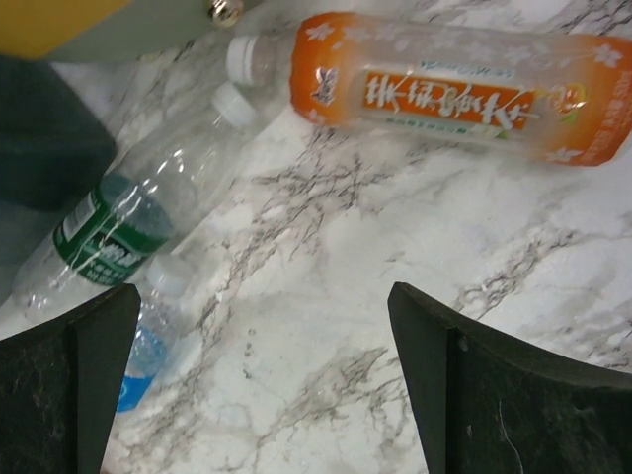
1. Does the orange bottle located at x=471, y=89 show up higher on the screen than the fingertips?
yes
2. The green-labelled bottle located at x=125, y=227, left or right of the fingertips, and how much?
left by 93 millimeters
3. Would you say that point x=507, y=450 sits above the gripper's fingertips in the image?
no
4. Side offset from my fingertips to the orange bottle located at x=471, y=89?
right by 103 millimeters
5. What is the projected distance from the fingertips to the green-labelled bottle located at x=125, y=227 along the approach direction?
about 105 millimeters
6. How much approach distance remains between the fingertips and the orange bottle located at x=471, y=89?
about 111 millimeters
